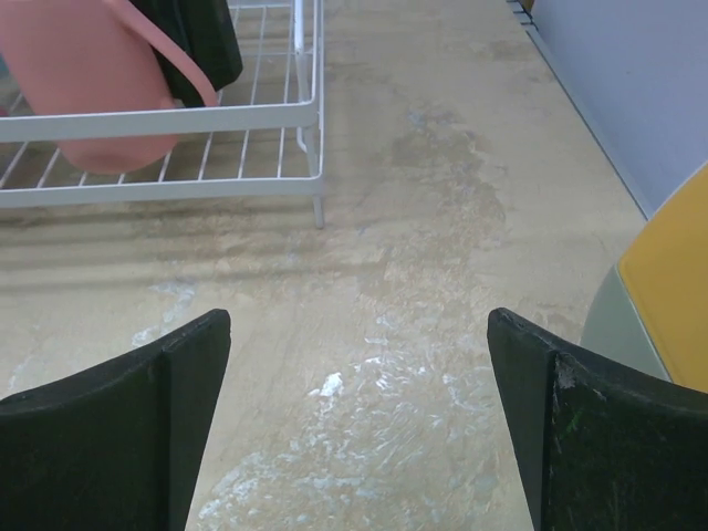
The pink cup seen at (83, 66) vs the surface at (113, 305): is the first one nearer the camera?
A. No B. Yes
B. Yes
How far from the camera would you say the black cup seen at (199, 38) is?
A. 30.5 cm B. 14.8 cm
A. 30.5 cm
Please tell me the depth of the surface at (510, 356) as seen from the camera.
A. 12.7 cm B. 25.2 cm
A. 12.7 cm
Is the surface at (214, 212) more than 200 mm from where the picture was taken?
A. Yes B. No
A. Yes
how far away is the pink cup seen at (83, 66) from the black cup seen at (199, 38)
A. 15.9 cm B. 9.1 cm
B. 9.1 cm
